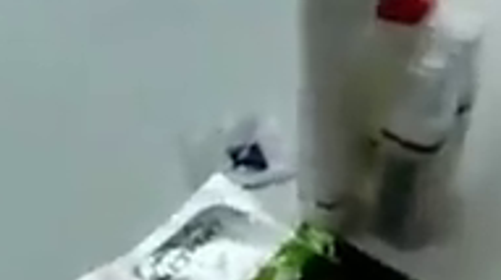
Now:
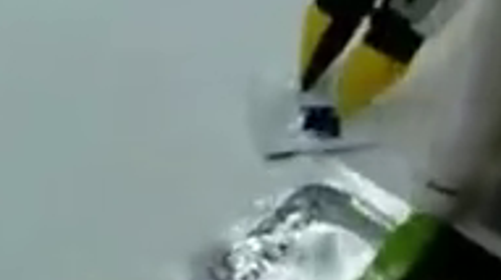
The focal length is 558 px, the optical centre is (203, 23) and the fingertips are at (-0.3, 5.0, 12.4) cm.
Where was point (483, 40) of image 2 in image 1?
[323, 69]
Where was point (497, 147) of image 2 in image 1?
[364, 164]
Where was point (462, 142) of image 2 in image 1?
[328, 161]
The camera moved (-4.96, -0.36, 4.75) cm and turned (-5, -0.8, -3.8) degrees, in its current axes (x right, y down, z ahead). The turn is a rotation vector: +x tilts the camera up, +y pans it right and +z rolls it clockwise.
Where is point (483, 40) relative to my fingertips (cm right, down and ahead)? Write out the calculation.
Match in image 1: (323, 69)
Lens distortion: too large to triangulate
Depth by eye ~ 17.3 cm
Right of the camera ~ 9.6 cm
Down from the camera ~ 0.6 cm
From the fingertips = (right, down, depth) - fingertips = (9.6, 0.6, 17.3) - (-0.3, 5.0, 12.4) = (9.9, -4.4, 4.9) cm
Between the fingers? no
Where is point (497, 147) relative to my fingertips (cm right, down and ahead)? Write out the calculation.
Match in image 1: (364, 164)
Lens distortion: too large to triangulate
Depth by eye ~ 20.6 cm
Right of the camera ~ 12.3 cm
Down from the camera ~ 5.2 cm
From the fingertips = (right, down, depth) - fingertips = (12.3, 5.2, 20.6) - (-0.3, 5.0, 12.4) = (12.6, 0.2, 8.2) cm
Between the fingers? no
